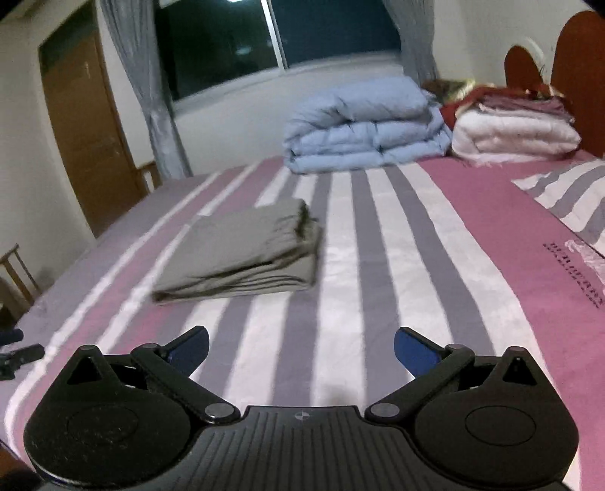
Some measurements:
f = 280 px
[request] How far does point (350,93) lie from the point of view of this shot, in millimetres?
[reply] Approximately 720mm.
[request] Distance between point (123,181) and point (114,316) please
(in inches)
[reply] I'd say 71.3in.
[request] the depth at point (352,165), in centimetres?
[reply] 81.0cm, roughly.
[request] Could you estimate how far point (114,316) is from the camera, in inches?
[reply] Point (114,316) sits about 18.0in away.
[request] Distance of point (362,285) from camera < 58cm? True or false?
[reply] true
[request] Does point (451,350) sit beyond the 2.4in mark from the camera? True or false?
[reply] true
